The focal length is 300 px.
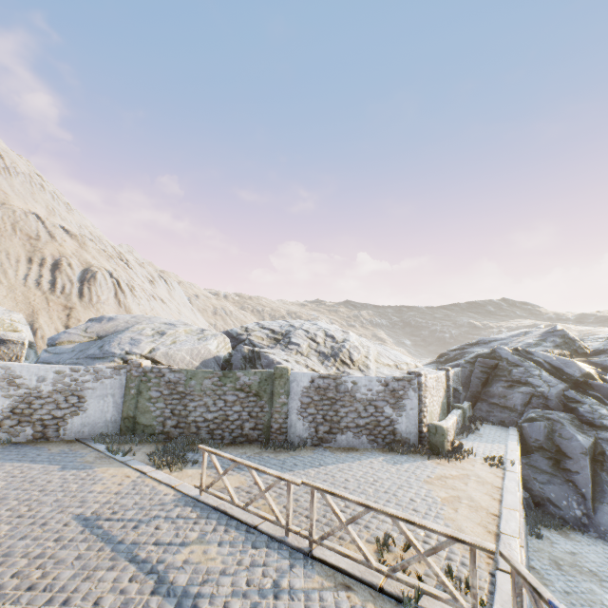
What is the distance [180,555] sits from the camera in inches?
230

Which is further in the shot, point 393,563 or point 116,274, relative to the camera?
point 116,274

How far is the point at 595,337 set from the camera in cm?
2831

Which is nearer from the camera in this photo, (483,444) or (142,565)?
(142,565)

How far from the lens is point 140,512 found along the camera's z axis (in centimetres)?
726

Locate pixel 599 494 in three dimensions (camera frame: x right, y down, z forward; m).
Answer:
(13.05, 8.40, 13.41)

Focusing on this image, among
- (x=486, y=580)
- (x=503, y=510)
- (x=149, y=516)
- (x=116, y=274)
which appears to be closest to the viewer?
(x=486, y=580)

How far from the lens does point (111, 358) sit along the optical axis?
14.2 meters

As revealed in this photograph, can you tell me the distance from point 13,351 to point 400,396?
17.2 meters

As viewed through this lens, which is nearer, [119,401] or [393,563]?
[393,563]

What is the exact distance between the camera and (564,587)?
983cm

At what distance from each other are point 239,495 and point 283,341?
527 inches

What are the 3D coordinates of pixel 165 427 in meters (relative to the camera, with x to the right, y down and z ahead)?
(-5.79, 5.19, 12.73)

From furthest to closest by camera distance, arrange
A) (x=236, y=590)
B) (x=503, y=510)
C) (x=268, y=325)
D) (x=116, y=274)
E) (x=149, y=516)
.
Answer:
(x=116, y=274), (x=268, y=325), (x=503, y=510), (x=149, y=516), (x=236, y=590)

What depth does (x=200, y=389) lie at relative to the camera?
512 inches

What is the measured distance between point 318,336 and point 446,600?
18799mm

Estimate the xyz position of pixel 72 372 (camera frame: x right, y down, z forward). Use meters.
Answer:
(-9.61, 2.86, 12.62)

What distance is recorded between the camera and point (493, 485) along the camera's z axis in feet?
31.2

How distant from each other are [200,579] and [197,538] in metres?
1.23

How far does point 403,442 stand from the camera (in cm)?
1277

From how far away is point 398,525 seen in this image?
5.25 m

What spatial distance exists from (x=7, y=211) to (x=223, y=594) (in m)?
57.8

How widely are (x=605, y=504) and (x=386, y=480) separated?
11.3 metres
